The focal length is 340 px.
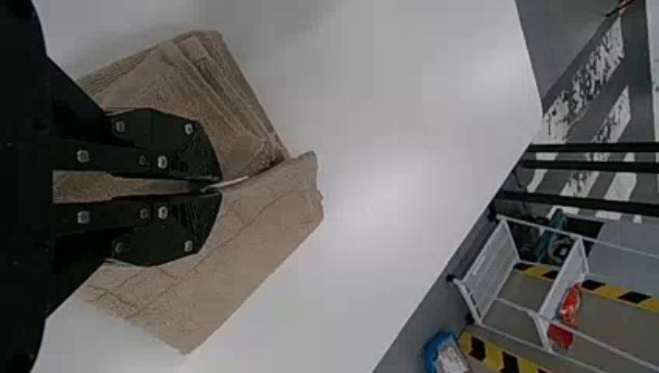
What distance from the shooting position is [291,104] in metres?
0.352

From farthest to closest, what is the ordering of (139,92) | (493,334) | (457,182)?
(493,334)
(457,182)
(139,92)

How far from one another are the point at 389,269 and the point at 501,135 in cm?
33.1

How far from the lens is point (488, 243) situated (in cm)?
199.8

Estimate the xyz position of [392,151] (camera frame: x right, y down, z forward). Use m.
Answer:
(0.076, -0.044, 0.444)

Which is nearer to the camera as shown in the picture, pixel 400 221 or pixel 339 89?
pixel 339 89

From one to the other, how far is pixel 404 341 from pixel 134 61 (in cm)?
183.3

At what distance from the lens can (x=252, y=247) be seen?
0.295 metres

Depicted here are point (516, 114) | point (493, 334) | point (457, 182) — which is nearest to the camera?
point (457, 182)

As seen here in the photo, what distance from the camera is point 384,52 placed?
420 millimetres

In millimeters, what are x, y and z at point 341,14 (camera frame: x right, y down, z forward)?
(8, -192, 378)

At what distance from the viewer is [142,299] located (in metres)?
0.250

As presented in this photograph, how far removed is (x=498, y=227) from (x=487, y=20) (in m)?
1.761

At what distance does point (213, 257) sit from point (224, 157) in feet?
0.273

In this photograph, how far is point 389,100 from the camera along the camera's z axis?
432 mm

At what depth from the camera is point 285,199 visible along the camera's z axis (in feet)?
0.992

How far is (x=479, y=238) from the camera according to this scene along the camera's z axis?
2.056 meters

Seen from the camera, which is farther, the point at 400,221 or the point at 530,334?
the point at 530,334

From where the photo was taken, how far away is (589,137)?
2961 millimetres

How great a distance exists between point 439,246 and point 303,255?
24.3cm

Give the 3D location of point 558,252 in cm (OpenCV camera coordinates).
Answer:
(148.7, 44.8, 221.8)

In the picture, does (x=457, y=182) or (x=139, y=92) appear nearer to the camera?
(x=139, y=92)

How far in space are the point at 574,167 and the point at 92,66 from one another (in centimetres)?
242.1
